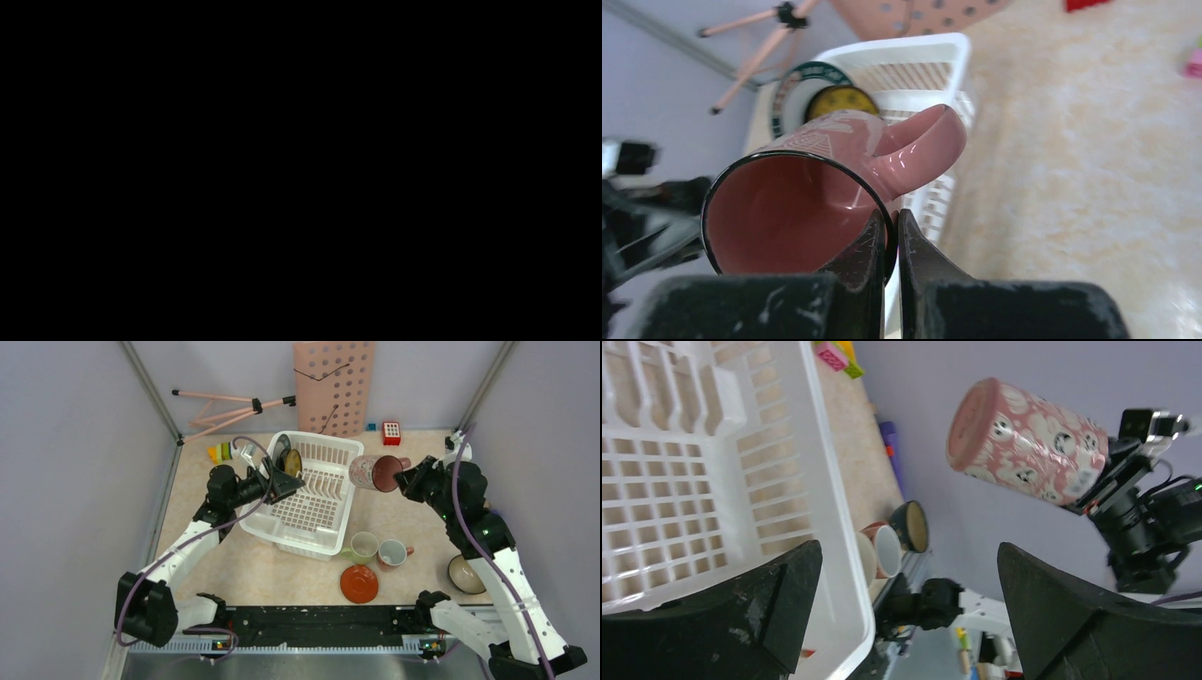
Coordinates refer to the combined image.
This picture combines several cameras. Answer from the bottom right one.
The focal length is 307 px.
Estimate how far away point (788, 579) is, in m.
0.109
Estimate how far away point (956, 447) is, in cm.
26.8
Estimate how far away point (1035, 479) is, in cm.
25.8
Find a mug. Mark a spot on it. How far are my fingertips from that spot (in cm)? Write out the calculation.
Where the fingertips would meet: at (906, 550), depth ≈ 14.9 cm
Mug: at (1026, 440), depth ≈ 23.8 cm
Forward = object depth - fingertip depth = 23.8 - 14.9 = 8.9 cm
Right of the fingertips ≈ 9.4 cm
Down from the fingertips ≈ -7.4 cm
Straight-line distance = √(forward² + right² + down²) = √(8.9² + 9.4² + (-7.4)²) = 14.9 cm
